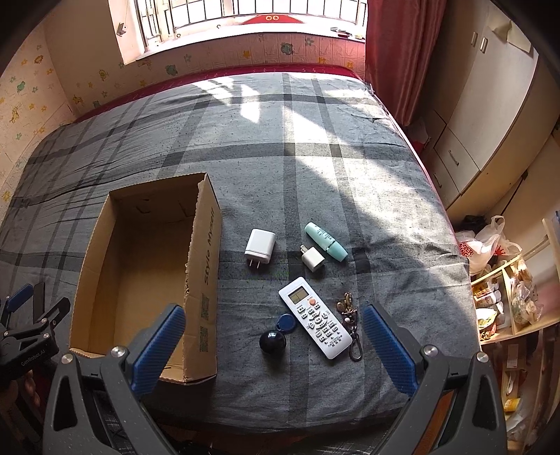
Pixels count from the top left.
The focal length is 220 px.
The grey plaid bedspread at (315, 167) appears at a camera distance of 46.8 centimeters.
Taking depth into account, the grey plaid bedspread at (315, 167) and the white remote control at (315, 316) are 32.6 centimeters apart.
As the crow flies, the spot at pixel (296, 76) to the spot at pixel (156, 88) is 83.9 centimeters.
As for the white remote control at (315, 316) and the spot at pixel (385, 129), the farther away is the spot at pixel (385, 129).
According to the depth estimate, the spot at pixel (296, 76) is 70.3 centimeters from the camera.
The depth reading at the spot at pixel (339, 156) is 48.5 centimeters.
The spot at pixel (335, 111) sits 59.0 centimeters from the camera.
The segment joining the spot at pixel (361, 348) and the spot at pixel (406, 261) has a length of 17.6 centimeters.
